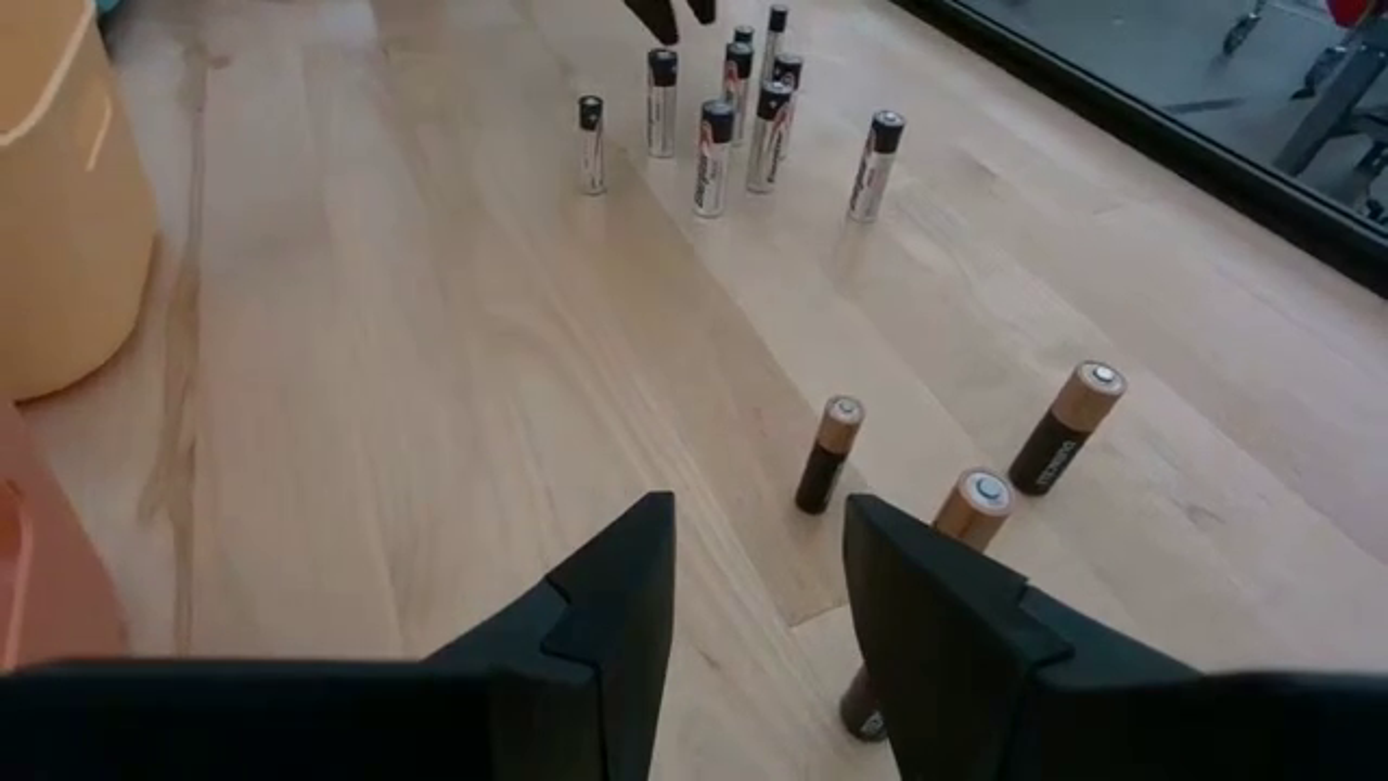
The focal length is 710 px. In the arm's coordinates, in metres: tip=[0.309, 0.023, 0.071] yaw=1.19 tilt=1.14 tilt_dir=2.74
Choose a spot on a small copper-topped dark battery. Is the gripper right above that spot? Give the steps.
Small copper-topped dark battery: pixel (840, 421)
Spot straight below the gripper: (733, 714)
Error right in the image ~ 0.026 m
Error up in the image ~ 0.059 m
Image right, in the arm's axes = (cos(yaw), sin(yaw)) = (cos(1.19), sin(1.19)) = (0.372, 0.928)
Image up, in the arm's axes = (-sin(yaw), cos(yaw)) = (-0.928, 0.372)
Move = error right * image right + error up * image up = 0.026 * (0.372, 0.928) + 0.059 * (-0.928, 0.372) = (-0.045, 0.046) m
New position = tip + move = (0.309, 0.023) + (-0.045, 0.046) = (0.264, 0.069) m
Distance to move = sqrt((-0.045)**2 + 0.046**2) = 0.064 m
Lined up (within 0.02 m)? 0.064 >= 0.02, so no
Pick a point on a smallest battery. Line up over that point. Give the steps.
Smallest battery: pixel (590, 105)
Spot straight below the gripper: (733, 714)
Error right in the image ~ -0.054 m
Error up in the image ~ 0.226 m
Image right, in the arm's axes = (cos(yaw), sin(yaw)) = (cos(1.19), sin(1.19)) = (0.372, 0.928)
Image up, in the arm's axes = (-sin(yaw), cos(yaw)) = (-0.928, 0.372)
Move = error right * image right + error up * image up = -0.054 * (0.372, 0.928) + 0.226 * (-0.928, 0.372) = (-0.230, 0.034) m
New position = tip + move = (0.309, 0.023) + (-0.230, 0.034) = (0.079, 0.057) m
Distance to move = sqrt((-0.230)**2 + 0.034**2) = 0.232 m
Lined up before moving (within 0.02 m)? 0.232 >= 0.02, so no
